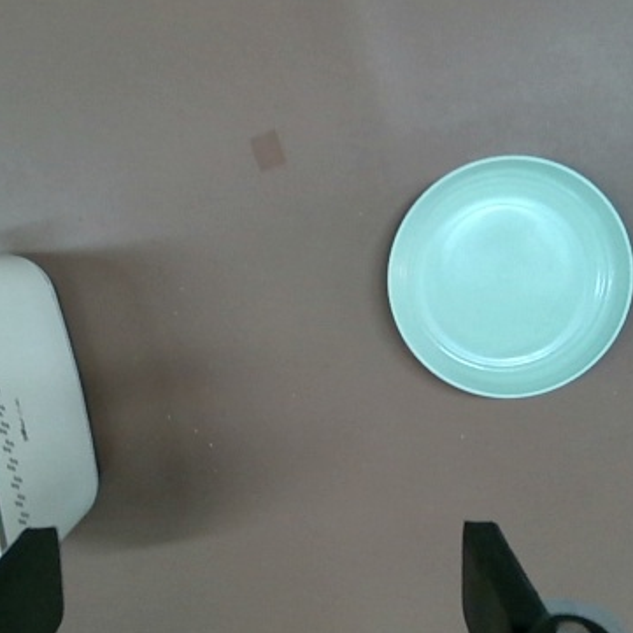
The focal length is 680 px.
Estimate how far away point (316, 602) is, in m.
0.621
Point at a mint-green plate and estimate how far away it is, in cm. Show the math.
Pixel: (511, 262)
Edges: (388, 277), (632, 277)
Size in the image = 632 - 388 = 244 px
True size ≈ 20.1 cm
Depth = focal length · true size / size in the image = 680 · 20.1 / 244 = 56.0 cm
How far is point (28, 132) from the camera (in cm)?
59.3
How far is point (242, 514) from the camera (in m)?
0.616
